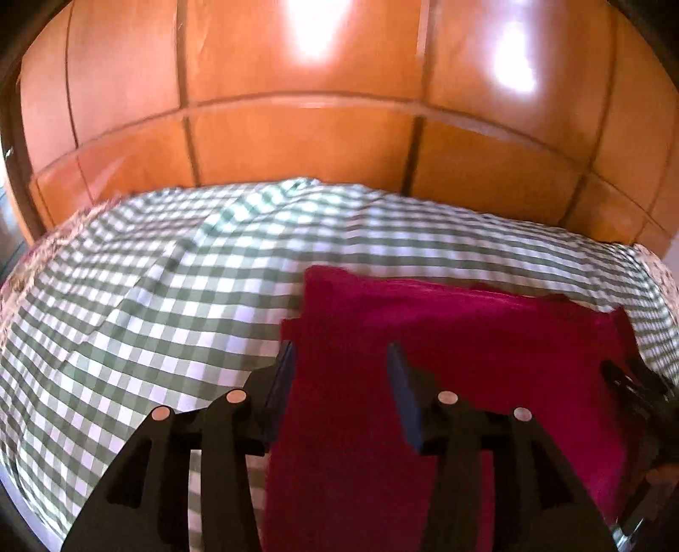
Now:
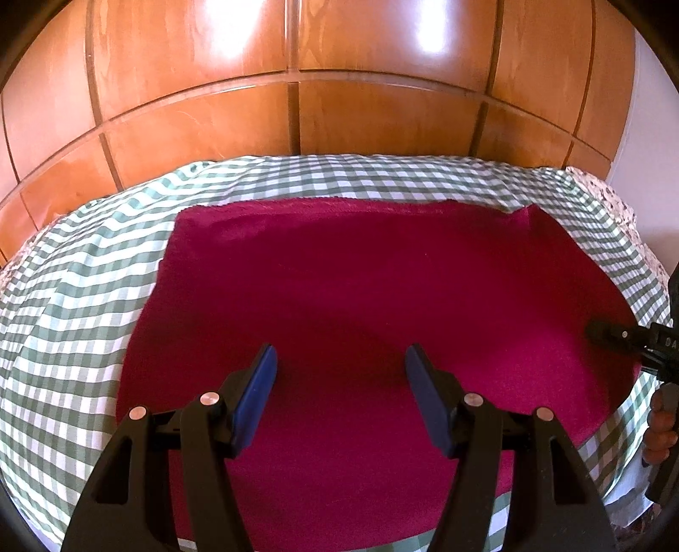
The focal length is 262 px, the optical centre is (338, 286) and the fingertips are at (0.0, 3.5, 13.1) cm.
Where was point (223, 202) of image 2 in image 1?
[346, 250]
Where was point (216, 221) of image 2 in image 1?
[364, 294]
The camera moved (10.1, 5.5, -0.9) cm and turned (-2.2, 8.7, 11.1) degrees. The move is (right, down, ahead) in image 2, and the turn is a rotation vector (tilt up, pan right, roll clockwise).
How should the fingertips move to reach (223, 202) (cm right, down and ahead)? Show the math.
Same point in image 1: (346, 250)
Lens distortion: too large to triangulate
Depth ≈ 29.1 cm
Right of the camera ≈ -14.3 cm
Down from the camera ≈ -10.5 cm
Offset = (right, down, depth) − fingertips = (-14.3, -10.5, 29.1) − (0.0, 3.5, 13.1) = (-14.3, -14.0, 16.0) cm
Between the fingers? no
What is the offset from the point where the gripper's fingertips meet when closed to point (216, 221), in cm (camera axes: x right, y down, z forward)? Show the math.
Same point in image 1: (364, 294)
Lens distortion: too large to triangulate
Depth ≈ 21.4 cm
Right of the camera ≈ -11.0 cm
Down from the camera ≈ -5.9 cm
Offset = (right, down, depth) − fingertips = (-11.0, -5.9, 21.4) − (0.0, 3.5, 13.1) = (-11.0, -9.4, 8.3) cm
Between the fingers? no
